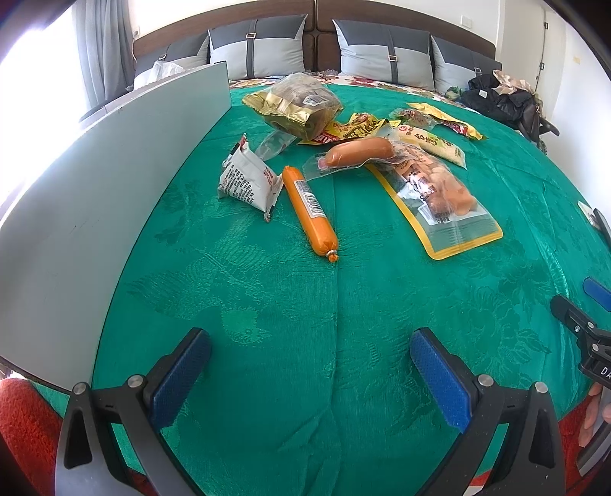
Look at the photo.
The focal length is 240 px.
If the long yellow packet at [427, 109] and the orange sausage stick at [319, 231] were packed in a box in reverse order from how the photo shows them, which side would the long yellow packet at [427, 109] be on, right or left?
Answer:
Left.
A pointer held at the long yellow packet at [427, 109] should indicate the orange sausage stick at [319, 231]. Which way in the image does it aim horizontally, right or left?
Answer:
Left.
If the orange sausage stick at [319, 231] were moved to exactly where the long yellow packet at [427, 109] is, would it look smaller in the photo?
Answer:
Yes.
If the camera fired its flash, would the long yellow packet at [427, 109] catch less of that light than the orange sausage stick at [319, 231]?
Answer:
Yes.
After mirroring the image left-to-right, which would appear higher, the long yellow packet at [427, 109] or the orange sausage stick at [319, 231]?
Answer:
The long yellow packet.
